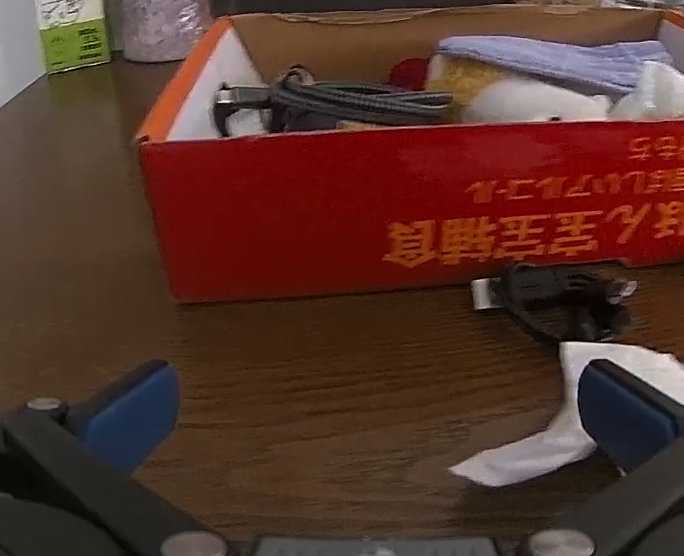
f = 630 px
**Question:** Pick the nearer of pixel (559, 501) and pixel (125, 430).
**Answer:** The closer one is pixel (125, 430).

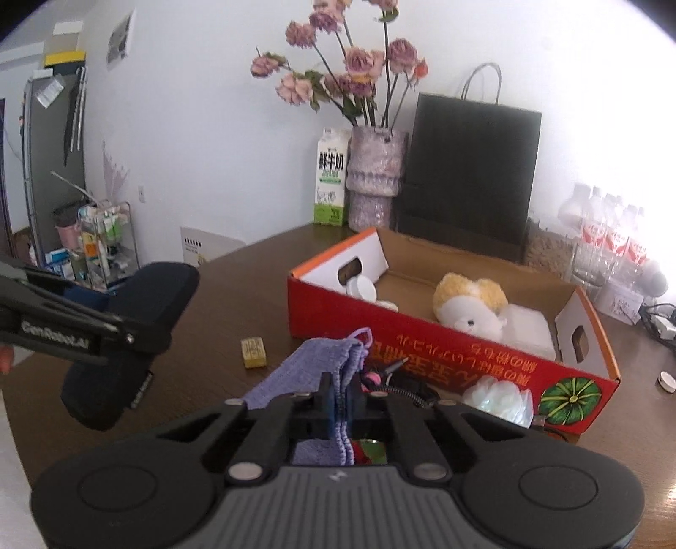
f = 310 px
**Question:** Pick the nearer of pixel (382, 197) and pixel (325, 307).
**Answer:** The closer one is pixel (325, 307).

